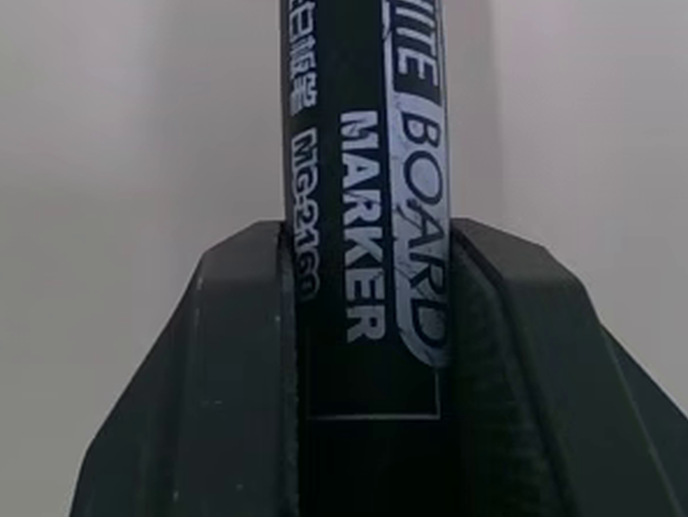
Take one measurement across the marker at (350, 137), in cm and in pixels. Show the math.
Actual span ≈ 1.6 cm
Opposite edges: (284, 140), (446, 134)
Apparent span = √((446 − 284)² + (140 − 134)²) = 162 px
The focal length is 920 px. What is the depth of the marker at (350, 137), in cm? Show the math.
Depth = focal length × actual span ÷ apparent span = 920 × 1.6 ÷ 162 = 9.1 cm
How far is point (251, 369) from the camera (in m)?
0.066
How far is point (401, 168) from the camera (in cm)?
8.5
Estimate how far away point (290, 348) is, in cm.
7.3
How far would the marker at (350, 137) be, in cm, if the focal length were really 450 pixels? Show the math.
Depth = focal length × actual span ÷ apparent span = 450 × 1.6 ÷ 162 = 4.4 cm
